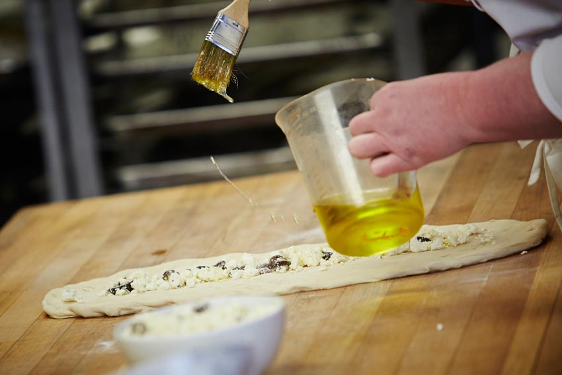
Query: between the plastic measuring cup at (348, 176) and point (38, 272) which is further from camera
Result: Point (38, 272).
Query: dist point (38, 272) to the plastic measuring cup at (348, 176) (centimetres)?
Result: Approx. 47.5 cm.
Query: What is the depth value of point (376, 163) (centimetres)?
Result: Approx. 93.0 cm.
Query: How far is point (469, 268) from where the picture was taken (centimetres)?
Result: Approx. 104.0 cm.
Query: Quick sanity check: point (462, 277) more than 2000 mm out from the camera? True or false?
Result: False.
